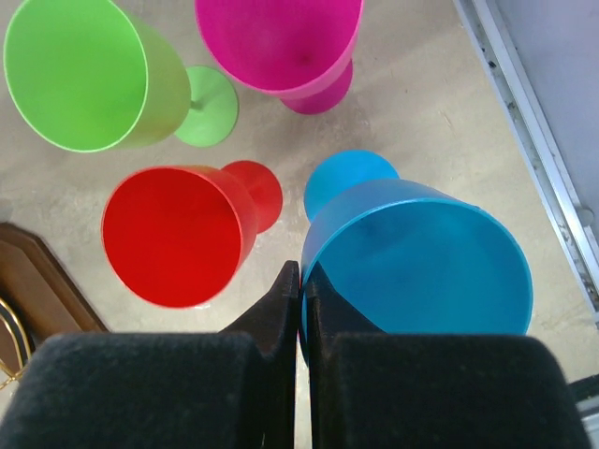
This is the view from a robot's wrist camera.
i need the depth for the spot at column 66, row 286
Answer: Depth: 15.9 in.
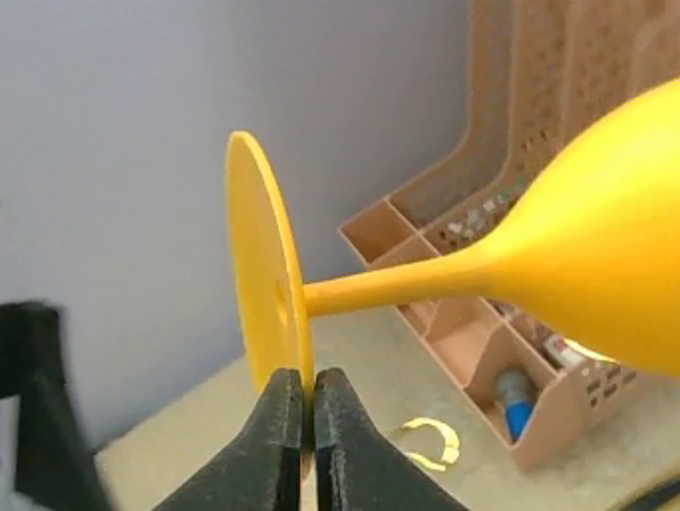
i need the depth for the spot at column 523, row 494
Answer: Depth: 26.2 in.
